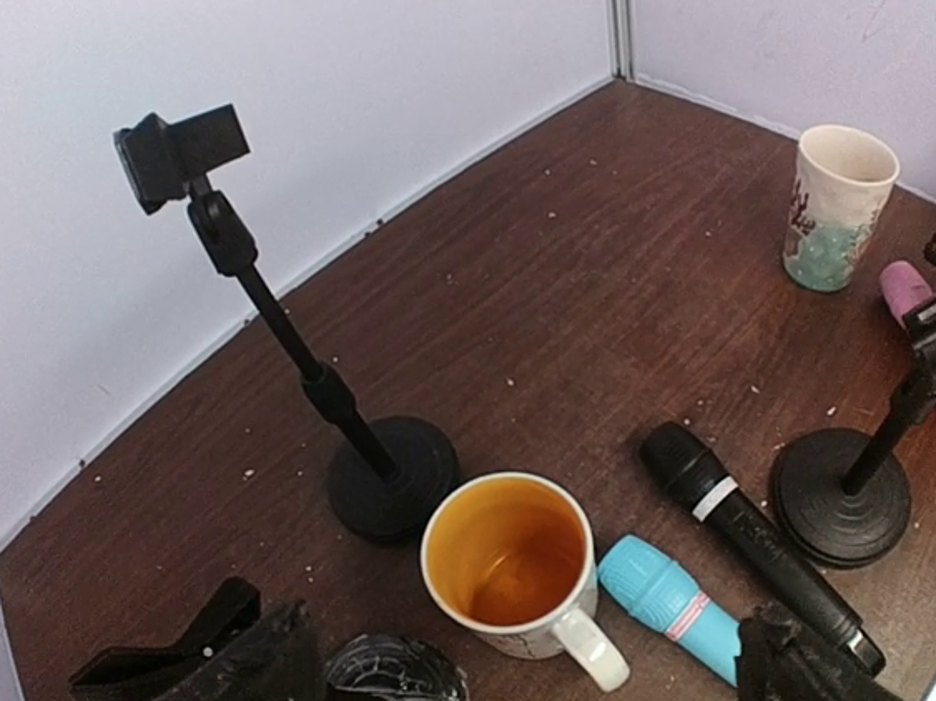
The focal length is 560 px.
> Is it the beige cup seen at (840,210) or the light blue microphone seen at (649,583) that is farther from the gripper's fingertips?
The beige cup
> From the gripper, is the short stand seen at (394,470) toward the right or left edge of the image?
Left
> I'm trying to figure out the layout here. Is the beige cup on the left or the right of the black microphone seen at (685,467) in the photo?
Right
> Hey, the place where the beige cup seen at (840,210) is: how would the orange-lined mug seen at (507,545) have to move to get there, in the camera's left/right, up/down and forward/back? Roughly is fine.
Right 27 centimeters, then up 25 centimeters, then forward 5 centimeters
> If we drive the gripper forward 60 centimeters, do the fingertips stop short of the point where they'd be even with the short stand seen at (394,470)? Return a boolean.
False
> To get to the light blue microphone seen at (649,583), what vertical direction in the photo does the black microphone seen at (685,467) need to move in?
Down
